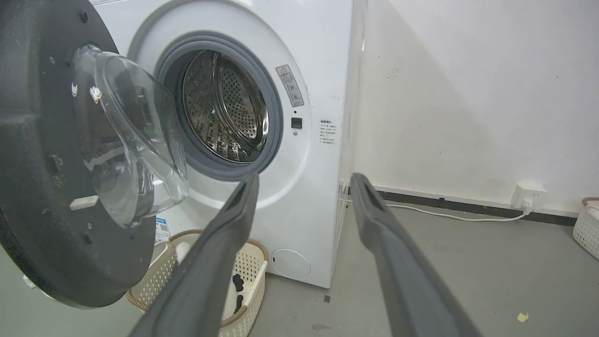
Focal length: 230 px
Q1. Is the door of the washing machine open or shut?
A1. Wide open

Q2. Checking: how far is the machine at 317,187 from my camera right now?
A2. About 0.494 metres

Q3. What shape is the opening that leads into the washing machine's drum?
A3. The opening is round.

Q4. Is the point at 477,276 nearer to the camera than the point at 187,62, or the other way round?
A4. The point at 187,62

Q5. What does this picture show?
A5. A gripper points toward a white front-loading washing machine, with a woven-look laundry basket on the grey floor in front of it and a white wall behind.

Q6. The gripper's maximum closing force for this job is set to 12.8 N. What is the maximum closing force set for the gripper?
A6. The maximum closing force is set to 12.8 N.

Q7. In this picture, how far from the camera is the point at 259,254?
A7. About 0.605 metres

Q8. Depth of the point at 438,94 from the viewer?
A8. About 0.817 metres

